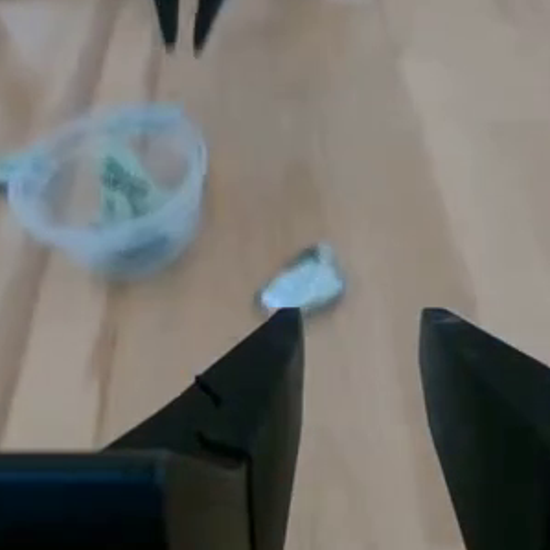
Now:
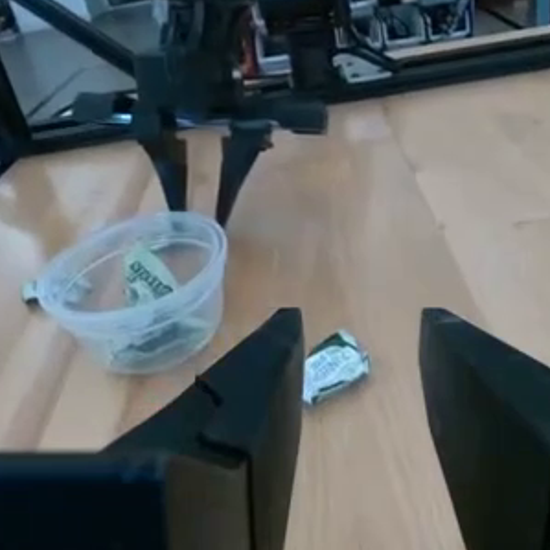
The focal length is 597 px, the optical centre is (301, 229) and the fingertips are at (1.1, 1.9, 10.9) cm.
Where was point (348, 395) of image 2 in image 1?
[322, 313]
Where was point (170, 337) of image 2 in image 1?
[148, 248]
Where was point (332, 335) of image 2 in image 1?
[308, 248]
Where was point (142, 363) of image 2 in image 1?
[121, 269]
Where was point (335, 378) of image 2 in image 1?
[310, 292]
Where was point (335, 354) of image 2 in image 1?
[311, 268]
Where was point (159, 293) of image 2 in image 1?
[135, 200]
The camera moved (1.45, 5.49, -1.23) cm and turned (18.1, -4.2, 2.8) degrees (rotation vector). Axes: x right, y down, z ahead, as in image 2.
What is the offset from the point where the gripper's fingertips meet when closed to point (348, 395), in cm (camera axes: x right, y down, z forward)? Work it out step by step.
Match in image 1: (322, 313)
Lens distortion: small
With the camera's turn undone = (322, 313) rotated by (-18.1, 4.2, -2.8) degrees = (380, 520)
Disparity in y = 520 - 395 = 125 px
Pixels from centre = 520 - 229 = 291 px
Depth = (focal length * move down - pixels from centre * move ahead) / disparity = (597 * 5.49 - 291 * (-1.23)) / 125 = (3277.53 - (-357.93)) / 125 = 3635.46 / 125 = 29.1 cm
Right of the camera = (x - centre x) * depth / focal length = (348 - 301) * 29.1 / 597 = 2.3 cm
Down from the camera = (y - centre y) * depth / focal length = (395 - 229) * 29.1 / 597 = 8.1 cm
From the fingertips = (right, down, depth) - fingertips = (2.3, 8.1, 29.1) - (1.1, 1.9, 10.9) = (1.2, 6.2, 18.2) cm
Between the fingers? no
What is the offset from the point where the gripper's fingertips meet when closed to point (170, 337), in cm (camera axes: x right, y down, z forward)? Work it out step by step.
Match in image 1: (148, 248)
Lens distortion: small
With the camera's turn undone = (148, 248) rotated by (-18.1, 4.2, -2.8) degrees = (192, 450)
Disparity in y = 450 - 337 = 113 px
Pixels from centre = 450 - 229 = 221 px
Depth = (focal length * move down - pixels from centre * move ahead) / disparity = (597 * 5.49 - 221 * (-1.23)) / 113 = (3277.53 - (-271.83)) / 113 = 3549.36 / 113 = 31.4 cm
Right of the camera = (x - centre x) * depth / focal length = (170 - 301) * 31.4 / 597 = -6.9 cm
Down from the camera = (y - centre y) * depth / focal length = (337 - 229) * 31.4 / 597 = 5.7 cm
From the fingertips = (right, down, depth) - fingertips = (-6.9, 5.7, 31.4) - (1.1, 1.9, 10.9) = (-8.0, 3.8, 20.5) cm
Between the fingers? no
